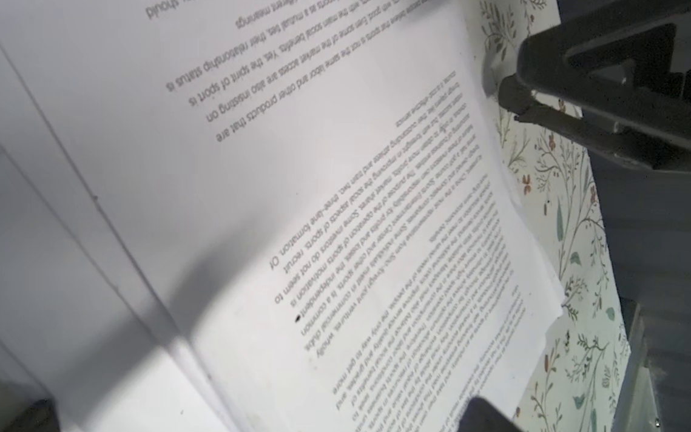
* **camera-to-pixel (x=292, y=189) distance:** 14 cm.
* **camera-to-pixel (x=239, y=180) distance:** 13 cm.
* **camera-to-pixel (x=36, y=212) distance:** 8 cm.
